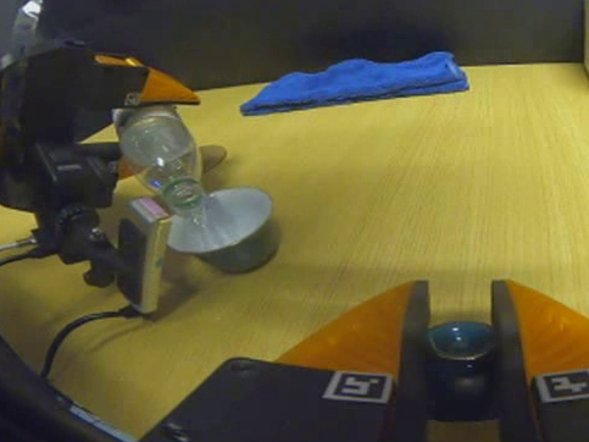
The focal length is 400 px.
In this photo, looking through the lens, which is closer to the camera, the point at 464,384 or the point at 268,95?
the point at 464,384

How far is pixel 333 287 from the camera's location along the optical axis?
0.826ft

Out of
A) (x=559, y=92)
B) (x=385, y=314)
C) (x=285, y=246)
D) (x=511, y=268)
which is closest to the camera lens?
(x=385, y=314)

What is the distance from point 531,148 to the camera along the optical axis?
1.032ft

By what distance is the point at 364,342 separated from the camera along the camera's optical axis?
0.110 meters

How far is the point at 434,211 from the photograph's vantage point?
28.5cm

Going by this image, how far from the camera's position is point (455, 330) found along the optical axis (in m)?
0.112

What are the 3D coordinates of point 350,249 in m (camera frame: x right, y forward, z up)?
(0.039, 0.278, -0.023)

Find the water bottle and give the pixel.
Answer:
[162, 155]

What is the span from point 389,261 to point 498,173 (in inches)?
5.57

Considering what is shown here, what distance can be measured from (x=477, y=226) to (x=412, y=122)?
8.87 inches

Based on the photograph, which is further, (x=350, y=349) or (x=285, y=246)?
(x=285, y=246)

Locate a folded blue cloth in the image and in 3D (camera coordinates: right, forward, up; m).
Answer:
[357,79], at (0.089, 0.557, 0.243)

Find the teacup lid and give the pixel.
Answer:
(461,341)

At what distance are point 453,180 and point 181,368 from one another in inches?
10.78

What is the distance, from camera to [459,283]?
0.714ft

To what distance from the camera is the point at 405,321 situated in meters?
0.118

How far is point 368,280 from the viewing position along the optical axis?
0.811 ft

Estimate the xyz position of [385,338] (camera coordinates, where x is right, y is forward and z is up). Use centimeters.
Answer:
(2.4, 11.0, -4.0)

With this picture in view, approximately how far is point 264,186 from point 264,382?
32.0 cm
